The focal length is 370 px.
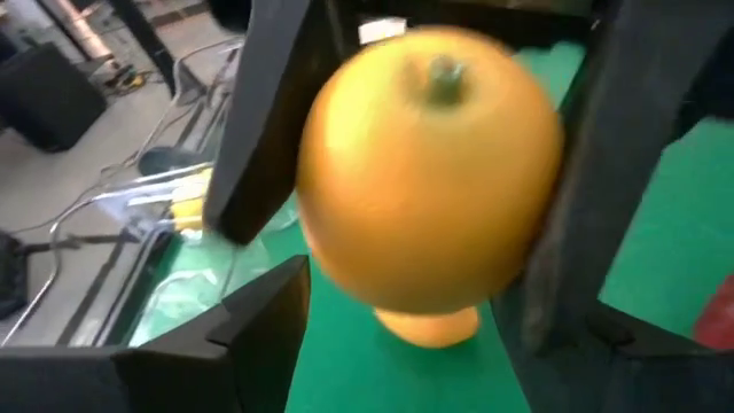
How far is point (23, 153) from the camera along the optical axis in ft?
9.591

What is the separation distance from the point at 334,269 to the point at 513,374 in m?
0.209

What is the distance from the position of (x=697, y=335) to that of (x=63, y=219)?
106.82 inches

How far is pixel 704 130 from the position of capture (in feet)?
1.014

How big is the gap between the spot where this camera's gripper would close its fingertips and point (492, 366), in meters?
0.168

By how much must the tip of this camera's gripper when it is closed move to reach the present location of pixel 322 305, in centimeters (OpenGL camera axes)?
(-4.8, -6.0, -19.5)

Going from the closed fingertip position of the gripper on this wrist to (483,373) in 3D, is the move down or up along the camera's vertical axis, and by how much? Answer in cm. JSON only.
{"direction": "down", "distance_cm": 8.6}

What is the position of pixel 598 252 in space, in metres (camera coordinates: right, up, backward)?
(0.030, -0.006, -0.048)

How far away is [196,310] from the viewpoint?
0.337 meters

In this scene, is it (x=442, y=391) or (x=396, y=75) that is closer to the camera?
(x=396, y=75)

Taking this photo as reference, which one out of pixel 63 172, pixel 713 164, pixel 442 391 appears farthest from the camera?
pixel 63 172

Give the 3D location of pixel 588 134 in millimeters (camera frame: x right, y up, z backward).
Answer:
(31, 11, -52)

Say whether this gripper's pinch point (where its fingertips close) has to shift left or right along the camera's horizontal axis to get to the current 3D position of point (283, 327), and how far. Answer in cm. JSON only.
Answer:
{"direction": "left", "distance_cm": 2.9}

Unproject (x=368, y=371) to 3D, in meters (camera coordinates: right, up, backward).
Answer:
(-0.001, -0.113, -0.259)

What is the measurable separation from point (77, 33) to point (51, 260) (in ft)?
8.717

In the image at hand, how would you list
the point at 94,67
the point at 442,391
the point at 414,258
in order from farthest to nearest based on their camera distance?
the point at 94,67 > the point at 442,391 > the point at 414,258

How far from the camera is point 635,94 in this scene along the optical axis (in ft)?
0.178

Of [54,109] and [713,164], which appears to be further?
[54,109]

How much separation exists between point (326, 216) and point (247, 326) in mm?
23

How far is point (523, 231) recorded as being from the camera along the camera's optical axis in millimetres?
60

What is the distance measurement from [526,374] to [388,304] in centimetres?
4.2

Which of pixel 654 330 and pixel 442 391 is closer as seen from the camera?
pixel 654 330

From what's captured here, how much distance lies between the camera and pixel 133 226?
32.0 cm

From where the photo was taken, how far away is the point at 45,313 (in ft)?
5.354

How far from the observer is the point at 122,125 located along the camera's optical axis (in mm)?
2780

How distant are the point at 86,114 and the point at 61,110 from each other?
0.196 m

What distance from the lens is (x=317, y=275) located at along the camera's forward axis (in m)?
0.325
